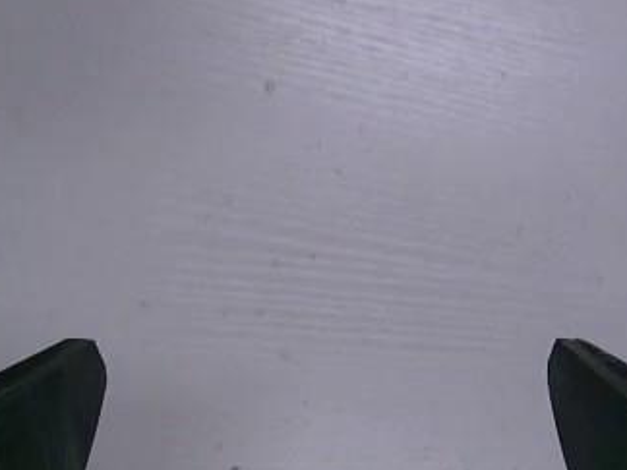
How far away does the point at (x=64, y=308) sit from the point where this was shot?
27.5 centimetres
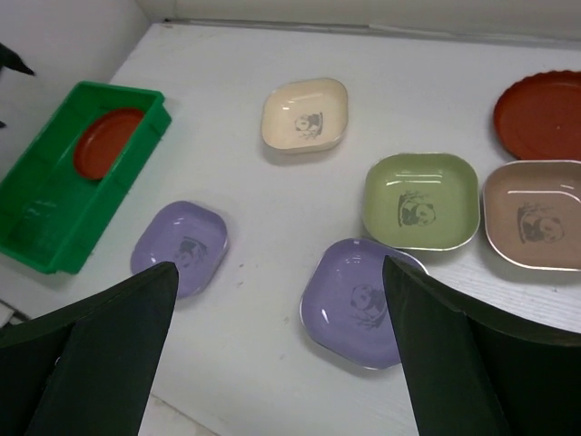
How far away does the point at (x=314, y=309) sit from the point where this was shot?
46.0 centimetres
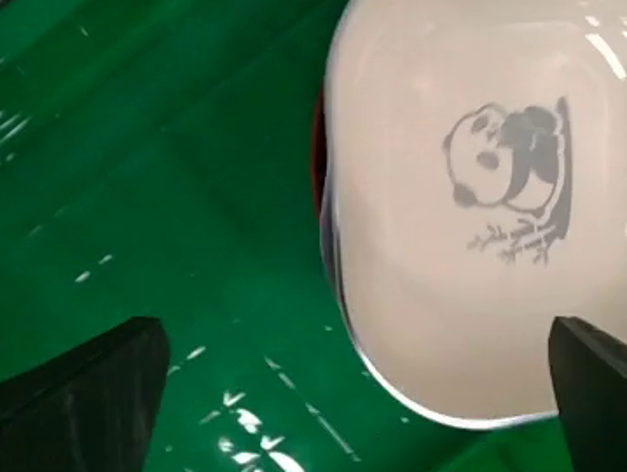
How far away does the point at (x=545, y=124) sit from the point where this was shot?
23.1 centimetres
